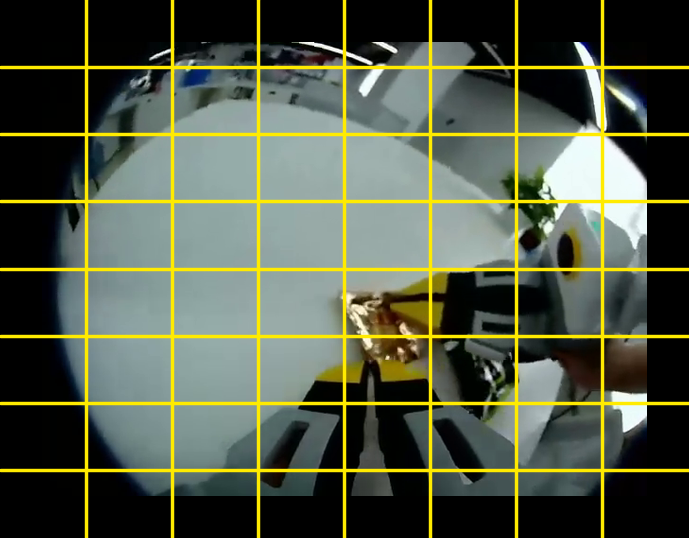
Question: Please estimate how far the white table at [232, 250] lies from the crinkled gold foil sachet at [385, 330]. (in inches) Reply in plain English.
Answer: It comes to 5.2 inches.

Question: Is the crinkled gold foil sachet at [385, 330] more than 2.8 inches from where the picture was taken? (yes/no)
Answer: yes

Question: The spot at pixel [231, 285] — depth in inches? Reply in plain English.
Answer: 4.6 inches.

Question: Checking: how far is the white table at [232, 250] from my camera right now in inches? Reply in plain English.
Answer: Depth: 5.2 inches.

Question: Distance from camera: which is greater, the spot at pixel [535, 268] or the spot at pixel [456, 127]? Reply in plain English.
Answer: It would be the spot at pixel [456, 127].

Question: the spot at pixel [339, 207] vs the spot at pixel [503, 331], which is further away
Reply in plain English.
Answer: the spot at pixel [339, 207]

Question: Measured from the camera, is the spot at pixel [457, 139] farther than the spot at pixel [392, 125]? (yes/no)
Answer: yes

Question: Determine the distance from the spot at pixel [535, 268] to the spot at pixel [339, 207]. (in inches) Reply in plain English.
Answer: That's roughly 8.2 inches.

